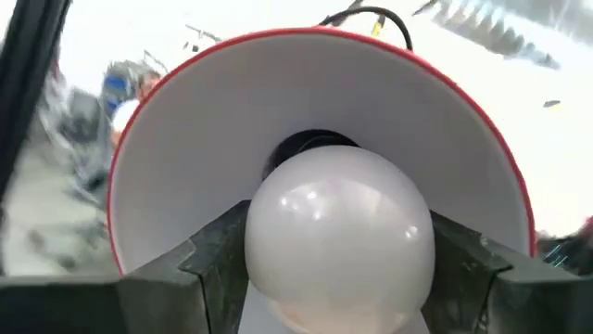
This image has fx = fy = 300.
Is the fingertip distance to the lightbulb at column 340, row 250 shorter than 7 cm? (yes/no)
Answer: Yes
